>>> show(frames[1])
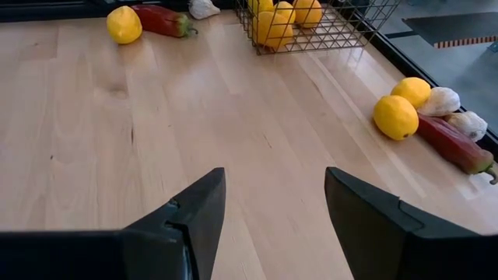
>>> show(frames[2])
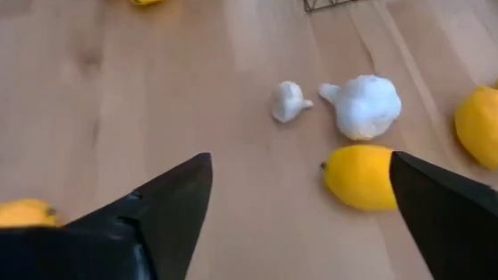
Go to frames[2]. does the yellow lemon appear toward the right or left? right
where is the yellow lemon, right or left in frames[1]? left
